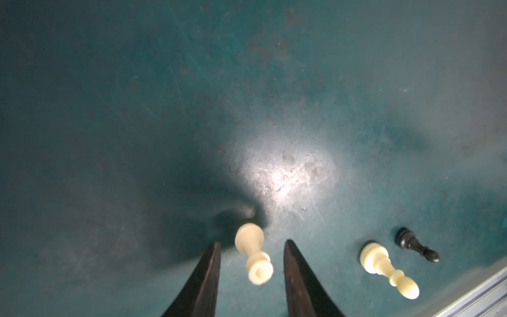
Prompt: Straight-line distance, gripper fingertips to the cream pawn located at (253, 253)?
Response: 0.9 centimeters.

